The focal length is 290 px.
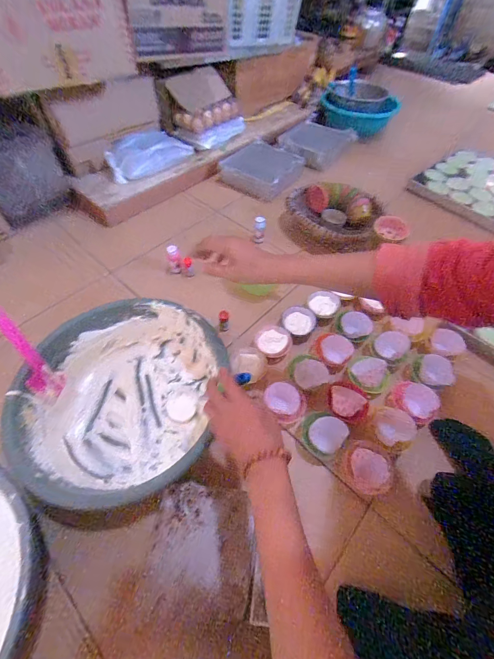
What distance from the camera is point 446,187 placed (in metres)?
1.003

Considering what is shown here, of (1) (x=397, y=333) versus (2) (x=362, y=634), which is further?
(1) (x=397, y=333)

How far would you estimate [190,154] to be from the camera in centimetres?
100.3

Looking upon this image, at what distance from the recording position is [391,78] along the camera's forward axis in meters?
1.478

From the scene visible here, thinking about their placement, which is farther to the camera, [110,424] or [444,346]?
[444,346]

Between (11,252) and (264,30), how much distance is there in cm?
116.5

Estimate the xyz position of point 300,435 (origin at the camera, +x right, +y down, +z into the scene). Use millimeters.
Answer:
(101, 198, 555)

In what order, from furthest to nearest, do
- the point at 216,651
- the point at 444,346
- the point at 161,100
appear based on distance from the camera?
the point at 161,100 > the point at 444,346 > the point at 216,651

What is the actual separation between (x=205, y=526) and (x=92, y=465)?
233 millimetres

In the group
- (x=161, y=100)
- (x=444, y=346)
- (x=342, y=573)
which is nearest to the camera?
(x=342, y=573)

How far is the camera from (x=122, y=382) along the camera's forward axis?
2.031 feet

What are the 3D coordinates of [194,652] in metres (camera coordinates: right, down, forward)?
(-0.064, 0.390, 0.368)

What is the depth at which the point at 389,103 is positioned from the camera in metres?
1.105

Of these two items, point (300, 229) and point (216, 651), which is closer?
point (216, 651)

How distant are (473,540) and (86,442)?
66.0 cm

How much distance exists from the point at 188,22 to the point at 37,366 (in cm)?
105.7

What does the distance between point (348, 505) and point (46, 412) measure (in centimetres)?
55.8

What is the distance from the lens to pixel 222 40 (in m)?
0.918

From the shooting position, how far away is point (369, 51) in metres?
1.611

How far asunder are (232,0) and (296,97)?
0.530 metres

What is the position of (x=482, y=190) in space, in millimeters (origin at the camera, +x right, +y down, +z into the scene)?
(836, -495, 1009)

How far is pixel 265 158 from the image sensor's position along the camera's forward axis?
1064 millimetres

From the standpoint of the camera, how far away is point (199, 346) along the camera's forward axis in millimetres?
595
